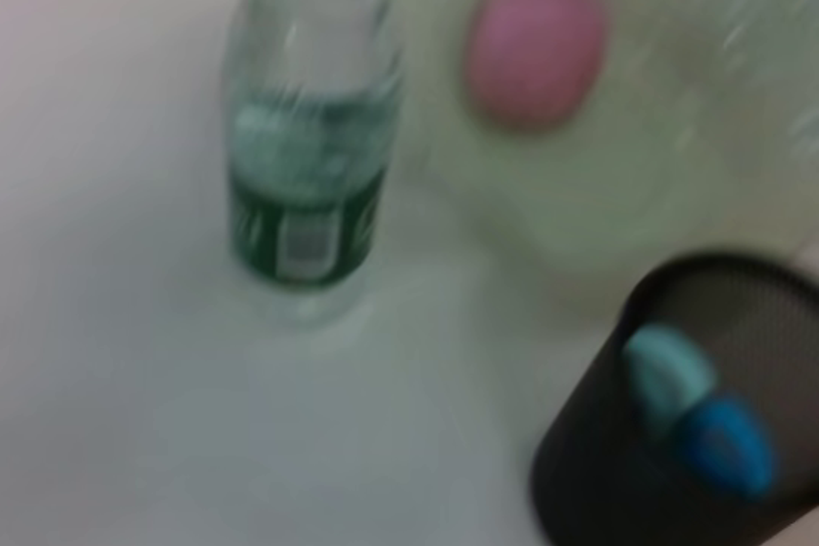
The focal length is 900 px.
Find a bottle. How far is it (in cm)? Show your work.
Position in the image: (306, 143)
Endpoints: (225, 137), (394, 137)
Span in the image = 394 - 225 = 169 px
True span ≈ 5.7 cm
Depth = focal length × true span / span in the image = 900 × 5.7 / 169 = 30.4 cm
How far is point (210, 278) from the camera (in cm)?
39.0
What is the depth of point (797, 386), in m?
0.292
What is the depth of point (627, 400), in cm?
25.8
